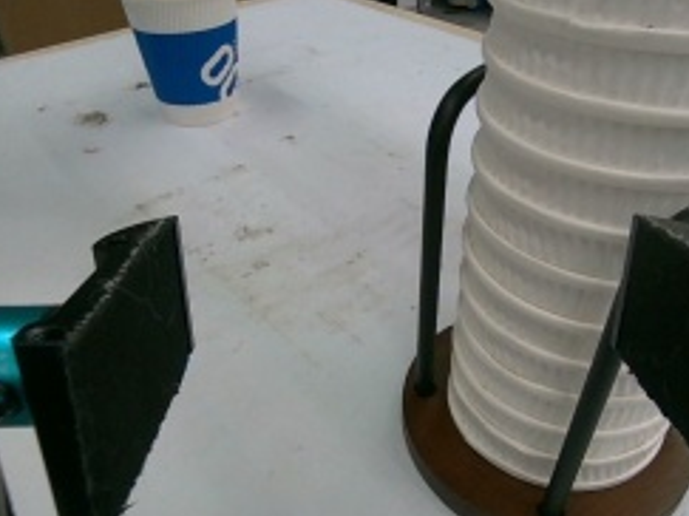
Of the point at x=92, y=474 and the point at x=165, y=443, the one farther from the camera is the point at x=165, y=443.
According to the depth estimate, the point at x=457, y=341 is 20.4 cm from the camera.
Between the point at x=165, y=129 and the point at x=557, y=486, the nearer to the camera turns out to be the point at x=557, y=486.
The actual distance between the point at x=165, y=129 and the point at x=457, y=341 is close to 32.5 cm.
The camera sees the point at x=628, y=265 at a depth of 10.5 cm.
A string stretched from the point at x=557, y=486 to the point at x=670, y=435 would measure 6.3 cm.
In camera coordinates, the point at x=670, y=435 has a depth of 21.1 cm.
